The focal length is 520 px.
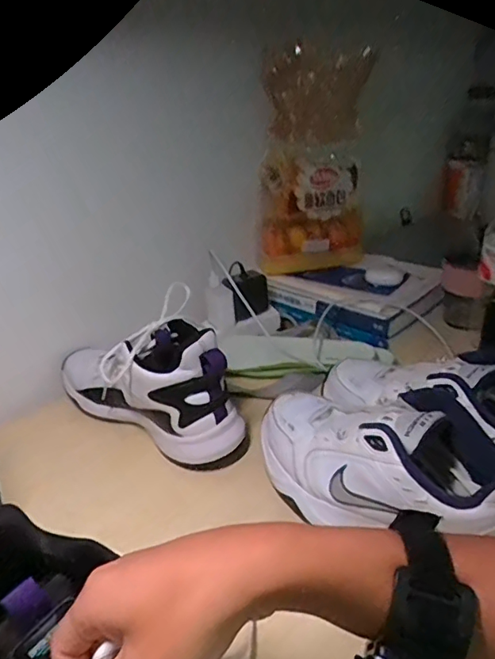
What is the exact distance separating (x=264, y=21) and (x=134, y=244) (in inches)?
15.45

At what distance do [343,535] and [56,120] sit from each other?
77.8 centimetres

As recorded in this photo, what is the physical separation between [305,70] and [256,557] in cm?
72.9

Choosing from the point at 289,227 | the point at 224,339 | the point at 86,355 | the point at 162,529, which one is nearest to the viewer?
the point at 162,529

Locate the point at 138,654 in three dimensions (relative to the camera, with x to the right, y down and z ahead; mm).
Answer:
(-50, 149, 239)

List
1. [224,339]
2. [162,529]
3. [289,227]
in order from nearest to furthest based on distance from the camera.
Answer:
[162,529]
[224,339]
[289,227]

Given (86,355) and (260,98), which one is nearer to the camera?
(86,355)

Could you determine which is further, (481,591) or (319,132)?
(319,132)

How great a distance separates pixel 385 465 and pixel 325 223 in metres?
0.54

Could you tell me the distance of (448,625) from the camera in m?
0.23

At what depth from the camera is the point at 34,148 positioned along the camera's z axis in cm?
81.6

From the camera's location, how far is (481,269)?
2.275 ft

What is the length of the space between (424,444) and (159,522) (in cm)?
25.4

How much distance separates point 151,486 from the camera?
53.9cm

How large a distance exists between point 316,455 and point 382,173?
0.64 m

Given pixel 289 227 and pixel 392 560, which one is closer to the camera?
pixel 392 560

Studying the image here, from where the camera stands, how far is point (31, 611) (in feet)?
0.95

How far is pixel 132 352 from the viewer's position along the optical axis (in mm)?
527

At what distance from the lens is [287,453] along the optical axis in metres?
0.50

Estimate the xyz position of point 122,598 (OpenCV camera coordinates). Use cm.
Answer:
(-6.0, 12.9, 25.1)

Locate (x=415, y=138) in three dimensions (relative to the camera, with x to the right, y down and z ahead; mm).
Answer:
(262, -300, 817)

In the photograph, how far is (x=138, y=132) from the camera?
82.8cm

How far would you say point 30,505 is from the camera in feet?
1.69
